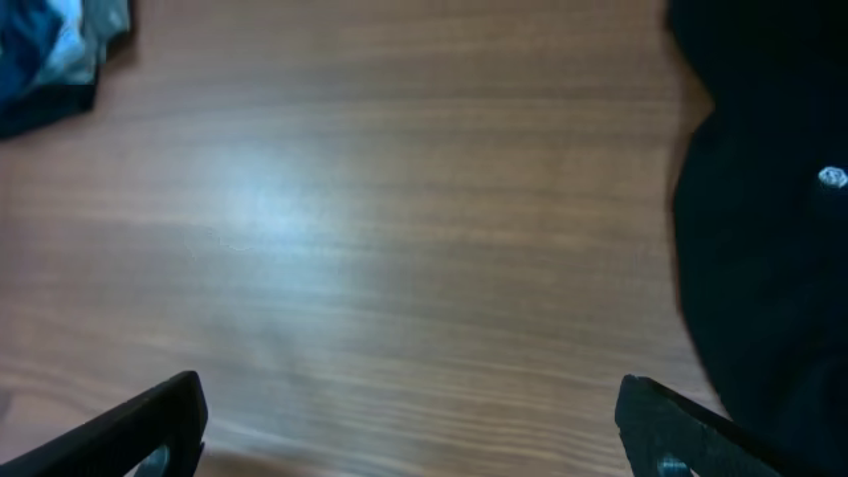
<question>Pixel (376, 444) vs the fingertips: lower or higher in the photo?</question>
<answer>Lower.</answer>
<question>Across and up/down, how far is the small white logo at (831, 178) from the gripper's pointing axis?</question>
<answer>34.4 cm to the right, 3.2 cm down.</answer>
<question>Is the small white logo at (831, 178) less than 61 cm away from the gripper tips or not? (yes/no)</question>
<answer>Yes.</answer>
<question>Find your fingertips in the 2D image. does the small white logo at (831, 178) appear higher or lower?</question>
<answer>Higher.</answer>
